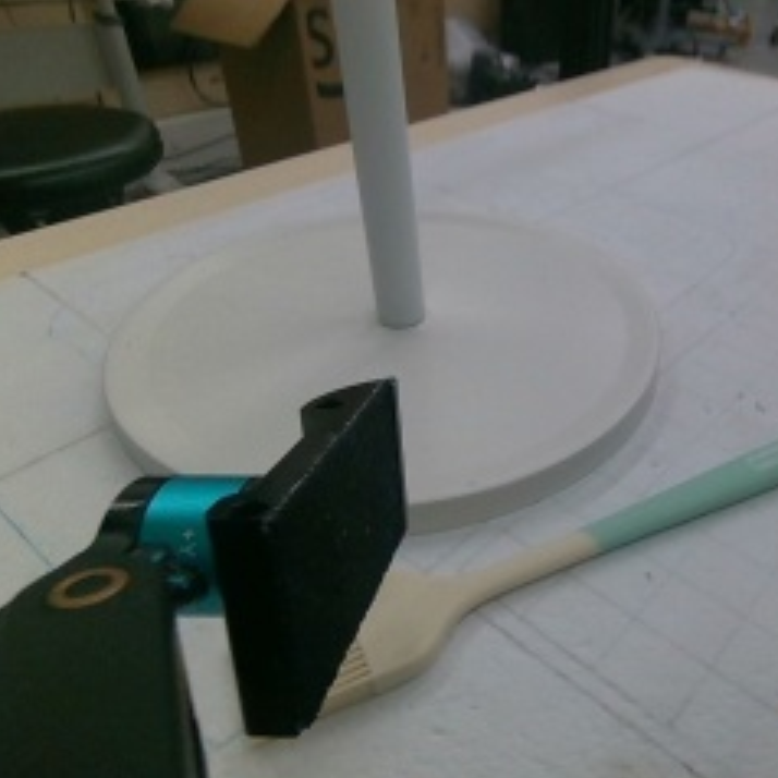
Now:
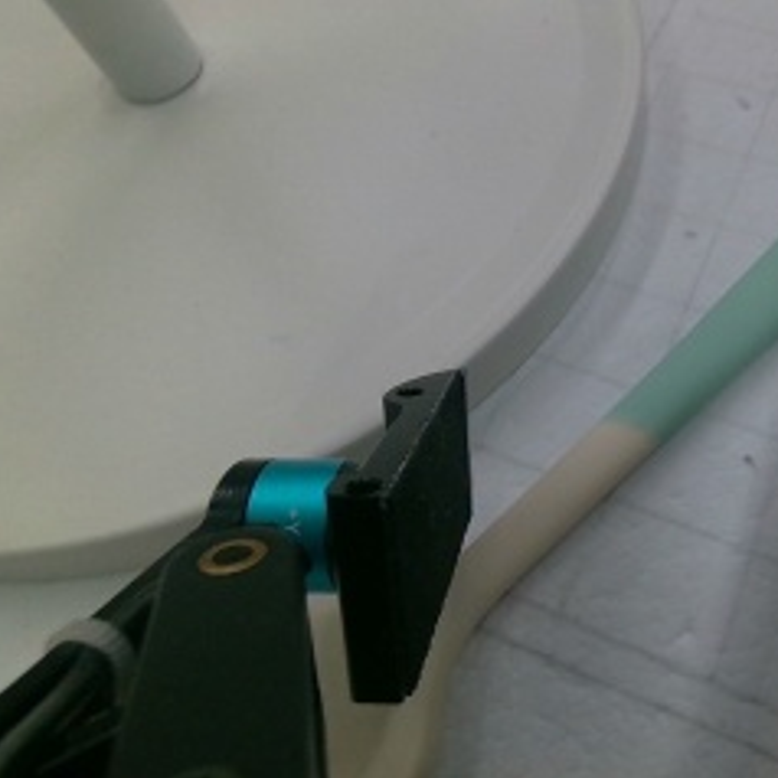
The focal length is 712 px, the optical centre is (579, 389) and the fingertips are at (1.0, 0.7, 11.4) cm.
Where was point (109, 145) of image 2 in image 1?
[363, 341]
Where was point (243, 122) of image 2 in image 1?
[435, 348]
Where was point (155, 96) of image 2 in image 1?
[394, 323]
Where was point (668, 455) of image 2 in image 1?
[605, 560]
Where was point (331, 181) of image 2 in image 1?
[471, 386]
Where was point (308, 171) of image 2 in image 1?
[461, 379]
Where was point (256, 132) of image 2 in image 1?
[441, 354]
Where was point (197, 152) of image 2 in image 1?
[407, 355]
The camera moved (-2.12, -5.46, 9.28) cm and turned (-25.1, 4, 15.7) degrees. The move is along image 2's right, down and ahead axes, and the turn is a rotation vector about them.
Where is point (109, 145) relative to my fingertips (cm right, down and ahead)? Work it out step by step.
Match in image 1: (363, 341)
Lens distortion: small
Without the rotation = (363, 341) rotated by (25.1, -4, -15.7) degrees = (225, 76)
Parallax in x = 225 − 109 = 116 px
Pixels from centre = 225 − 579 = -354 px
Depth = (focal length × move right − pixels from centre × move ahead) / parallax = (712 × (-2.12) − (-354) × 9.28) / 116 = (-1509.44 − (-3285.12)) / 116 = 1775.68 / 116 = 15.3 cm
Right of the camera = (x − centre x) × depth / focal length = (109 − 579) × 15.3 / 712 = -10.1 cm
Down from the camera = (y − centre y) × depth / focal length = (145 − 389) × 15.3 / 712 = -5.2 cm
Offset = (right, down, depth) − fingertips = (-10.1, -5.2, 15.3) − (1.0, 0.7, 11.4) = (-11.1, -5.9, 3.9) cm
Would the fingertips close on that exact spot? no
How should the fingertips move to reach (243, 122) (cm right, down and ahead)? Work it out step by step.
Match in image 1: (435, 348)
Lens distortion: small
Without the rotation = (435, 348) rotated by (25.1, -4, -15.7) degrees = (308, 62)
Parallax in x = 308 − 243 = 65 px
Pixels from centre = 308 − 579 = -271 px
Depth = (focal length × move right − pixels from centre × move ahead) / parallax = (712 × (-2.12) − (-271) × 9.28) / 65 = (-1509.44 − (-2514.88)) / 65 = 1005.44 / 65 = 15.5 cm
Right of the camera = (x − centre x) × depth / focal length = (243 − 579) × 15.5 / 712 = -7.3 cm
Down from the camera = (y − centre y) × depth / focal length = (122 − 389) × 15.5 / 712 = -5.8 cm
Offset = (right, down, depth) − fingertips = (-7.3, -5.8, 15.5) − (1.0, 0.7, 11.4) = (-8.3, -6.5, 4.1) cm
Would the fingertips close on that exact spot? no
